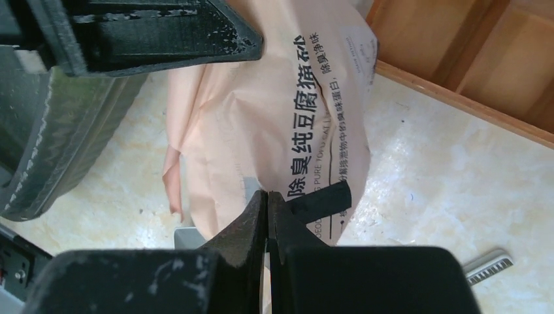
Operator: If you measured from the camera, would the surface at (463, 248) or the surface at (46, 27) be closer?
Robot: The surface at (46, 27)
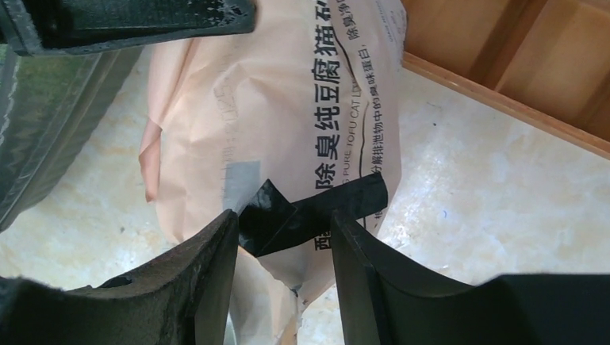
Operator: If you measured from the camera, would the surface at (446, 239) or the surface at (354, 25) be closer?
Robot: The surface at (354, 25)
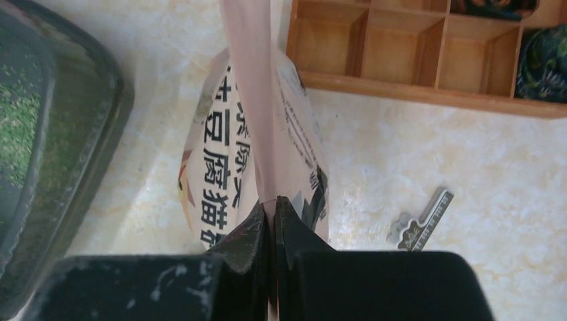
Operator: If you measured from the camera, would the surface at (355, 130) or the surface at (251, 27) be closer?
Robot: The surface at (251, 27)
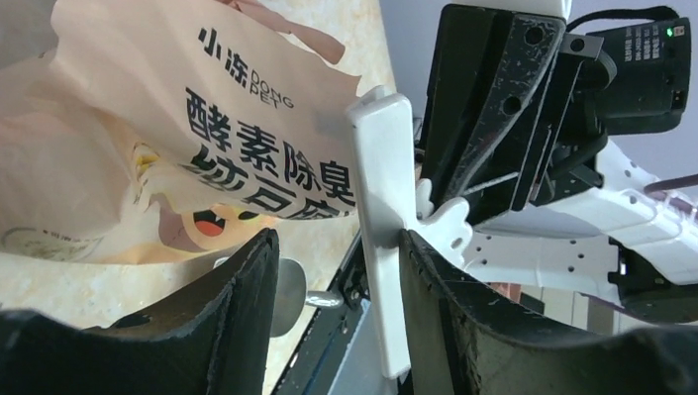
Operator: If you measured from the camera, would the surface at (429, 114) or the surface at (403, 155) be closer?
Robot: The surface at (403, 155)
